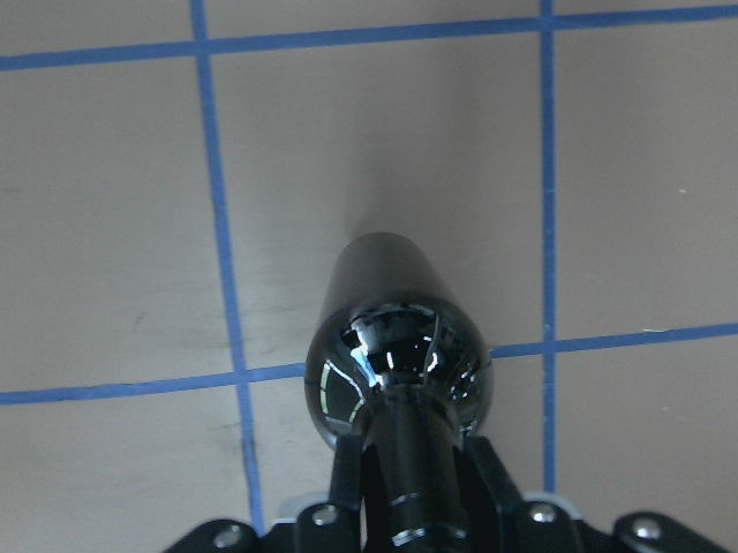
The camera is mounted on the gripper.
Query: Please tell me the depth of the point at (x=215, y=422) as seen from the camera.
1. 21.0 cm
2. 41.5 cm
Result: 2.
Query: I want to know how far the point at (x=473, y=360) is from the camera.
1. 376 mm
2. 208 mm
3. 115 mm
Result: 2.
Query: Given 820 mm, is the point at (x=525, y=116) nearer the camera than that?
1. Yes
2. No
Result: 1.
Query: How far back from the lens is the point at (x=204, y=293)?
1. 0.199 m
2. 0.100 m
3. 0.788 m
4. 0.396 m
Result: 4.
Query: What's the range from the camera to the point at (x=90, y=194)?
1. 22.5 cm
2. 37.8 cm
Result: 2.
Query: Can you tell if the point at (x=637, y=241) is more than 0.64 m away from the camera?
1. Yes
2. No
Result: 2.
